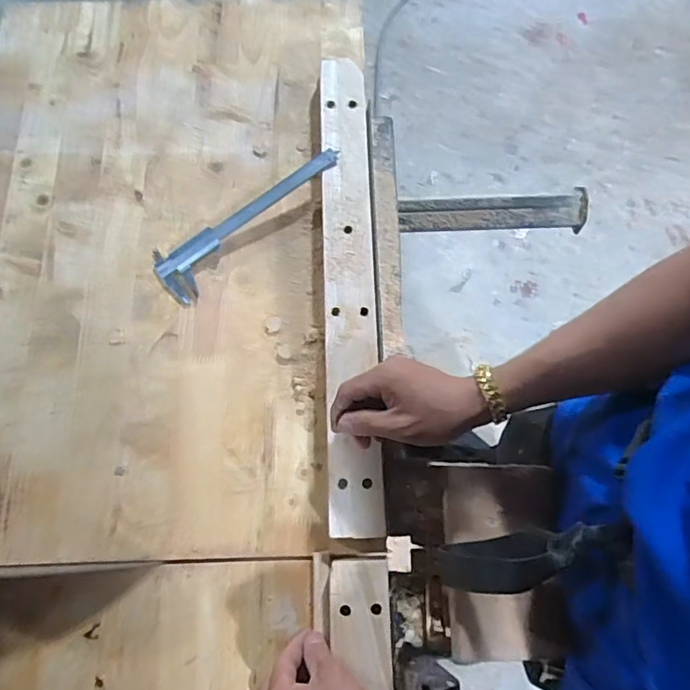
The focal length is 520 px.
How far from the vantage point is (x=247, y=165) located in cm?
60.3

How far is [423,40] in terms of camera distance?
1589mm

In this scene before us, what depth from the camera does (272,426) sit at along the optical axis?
1.689 ft

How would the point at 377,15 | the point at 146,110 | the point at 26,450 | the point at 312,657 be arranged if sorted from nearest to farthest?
the point at 312,657 < the point at 26,450 < the point at 146,110 < the point at 377,15

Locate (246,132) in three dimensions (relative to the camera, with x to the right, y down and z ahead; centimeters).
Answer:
(-11.6, -25.2, 61.7)

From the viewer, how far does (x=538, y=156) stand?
1444 mm

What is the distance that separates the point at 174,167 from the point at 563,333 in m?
0.467

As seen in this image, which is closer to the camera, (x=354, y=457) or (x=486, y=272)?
(x=354, y=457)

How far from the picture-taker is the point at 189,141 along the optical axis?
617mm

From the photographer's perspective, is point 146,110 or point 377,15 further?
point 377,15

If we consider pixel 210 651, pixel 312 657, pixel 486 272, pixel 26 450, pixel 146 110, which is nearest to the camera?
pixel 312 657

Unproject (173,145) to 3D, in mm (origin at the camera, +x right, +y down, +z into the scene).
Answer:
(-203, -236, 615)

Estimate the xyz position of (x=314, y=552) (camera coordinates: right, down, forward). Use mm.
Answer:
(-28, 191, 480)

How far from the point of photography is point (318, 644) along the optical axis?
16.83 inches

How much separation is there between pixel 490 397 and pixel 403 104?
1353mm

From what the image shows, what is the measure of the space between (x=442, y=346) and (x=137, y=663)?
991 mm

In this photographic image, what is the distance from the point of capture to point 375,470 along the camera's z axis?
46.8 cm

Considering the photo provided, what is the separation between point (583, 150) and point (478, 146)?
11.27 inches

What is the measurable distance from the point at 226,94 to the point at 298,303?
290 millimetres

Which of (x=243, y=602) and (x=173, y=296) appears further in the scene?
(x=173, y=296)

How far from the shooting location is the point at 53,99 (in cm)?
63.5

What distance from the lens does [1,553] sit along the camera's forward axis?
1.563ft

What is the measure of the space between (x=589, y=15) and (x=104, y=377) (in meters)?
1.748
